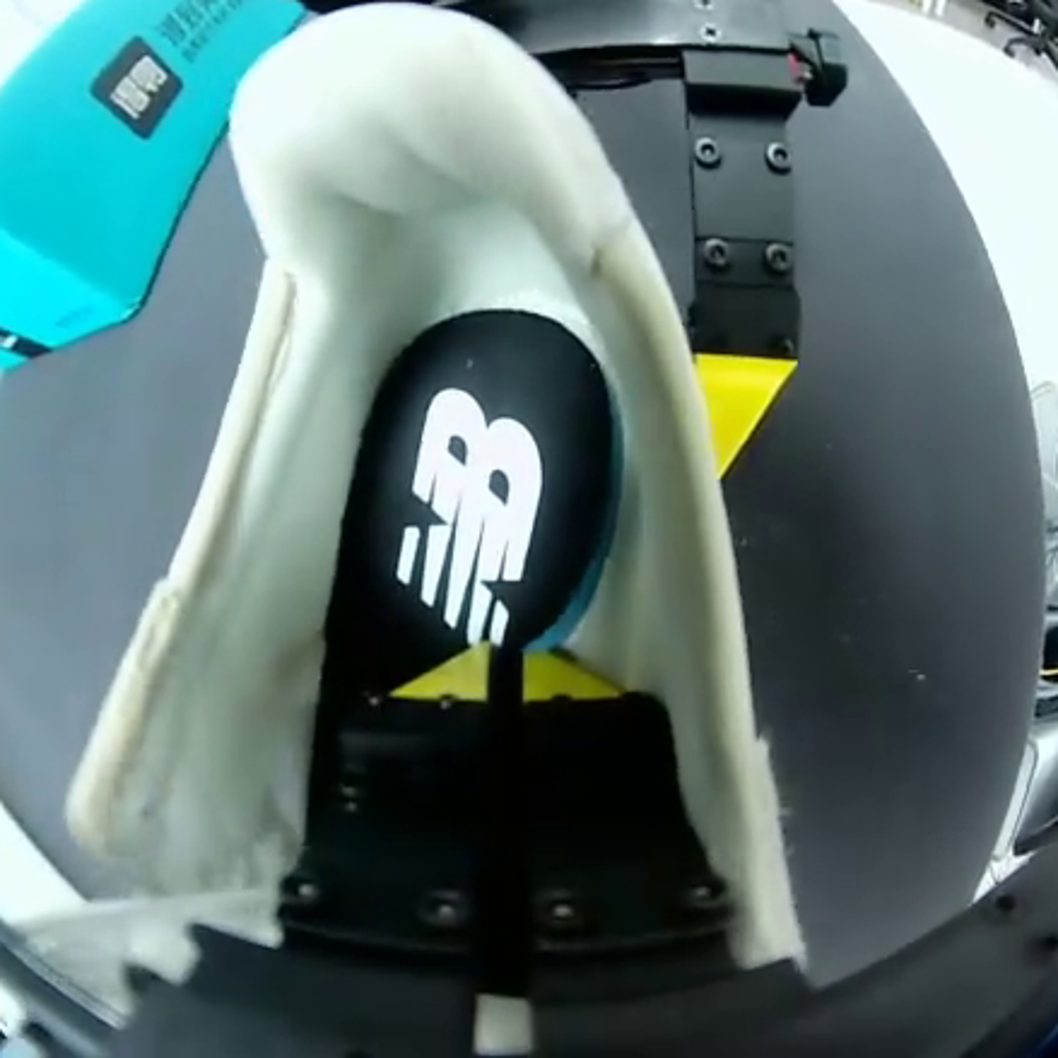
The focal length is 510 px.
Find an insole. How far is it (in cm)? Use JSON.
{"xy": [480, 504], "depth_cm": 10.4}
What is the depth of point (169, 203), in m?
0.23
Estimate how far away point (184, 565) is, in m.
0.07
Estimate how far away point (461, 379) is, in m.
0.10
